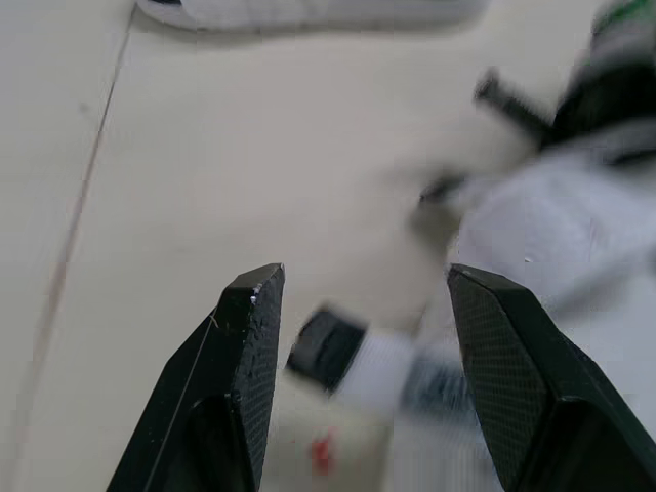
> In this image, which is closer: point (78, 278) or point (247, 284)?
point (247, 284)
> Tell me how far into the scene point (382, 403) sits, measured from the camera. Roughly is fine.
10 centimetres
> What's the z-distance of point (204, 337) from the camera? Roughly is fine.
7 centimetres
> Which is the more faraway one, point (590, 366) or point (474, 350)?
point (474, 350)
